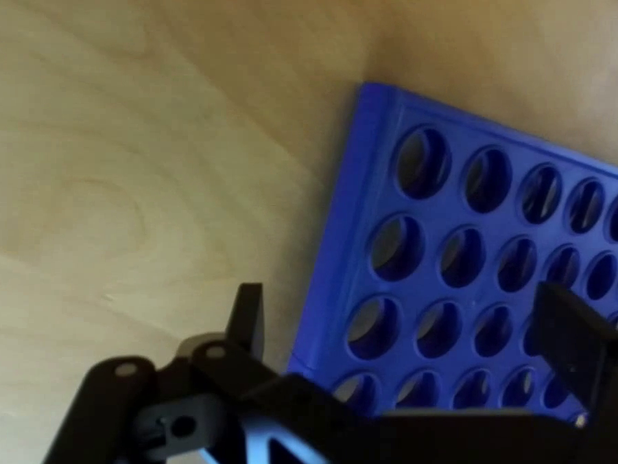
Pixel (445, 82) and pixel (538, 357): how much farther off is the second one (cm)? approximately 7.1 centimetres
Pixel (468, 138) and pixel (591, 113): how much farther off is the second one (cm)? approximately 4.2 centimetres
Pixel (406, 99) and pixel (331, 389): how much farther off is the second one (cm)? approximately 2.8 centimetres
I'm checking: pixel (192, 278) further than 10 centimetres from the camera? yes
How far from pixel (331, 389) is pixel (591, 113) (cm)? approximately 16.7 centimetres
